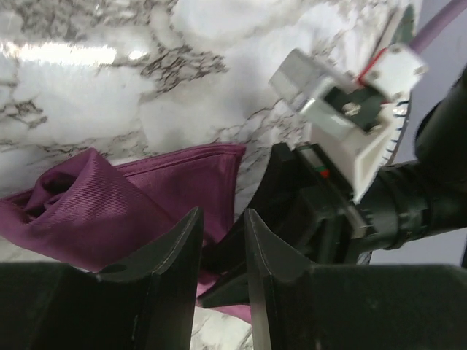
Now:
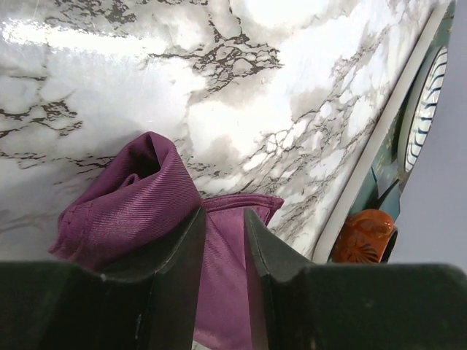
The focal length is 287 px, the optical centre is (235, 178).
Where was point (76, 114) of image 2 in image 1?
[42, 111]
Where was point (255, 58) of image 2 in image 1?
[200, 64]
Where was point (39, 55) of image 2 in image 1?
[10, 68]
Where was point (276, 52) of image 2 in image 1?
[221, 58]
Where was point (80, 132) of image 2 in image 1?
[46, 125]
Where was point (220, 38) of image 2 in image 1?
[164, 49]
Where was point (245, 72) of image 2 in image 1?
[191, 76]
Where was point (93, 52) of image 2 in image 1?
[54, 65]
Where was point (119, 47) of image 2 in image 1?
[75, 60]
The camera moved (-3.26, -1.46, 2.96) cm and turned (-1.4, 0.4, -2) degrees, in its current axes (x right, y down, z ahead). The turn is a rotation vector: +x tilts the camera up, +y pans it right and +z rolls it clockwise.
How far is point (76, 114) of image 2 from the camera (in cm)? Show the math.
In image 1: (42, 111)
Lens distortion: small
Corrected for the turn = (42, 111) rotated by (1.4, -0.4, 2) degrees = (40, 96)
Parallax in x = 40 - 76 = -36 px
Pixels from centre = 40 - 235 = -195 px
Depth = (focal length * move right - pixels from centre * move ahead) / parallax = (287 * (-3.26) - (-195) * 2.96) / (-36) = (-935.62 - (-577.2)) / (-36) = -358.42 / (-36) = 10.0 cm
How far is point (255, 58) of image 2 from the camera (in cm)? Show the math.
In image 1: (200, 64)
Lens distortion: small
Corrected for the turn = (200, 64) rotated by (1.4, -0.4, 2) degrees = (202, 54)
Parallax in x = 202 - 255 = -53 px
Pixels from centre = 202 - 235 = -33 px
Depth = (focal length * move right - pixels from centre * move ahead) / parallax = (287 * (-3.26) - (-33) * 2.96) / (-53) = (-935.62 - (-97.68)) / (-53) = -837.94 / (-53) = 15.8 cm
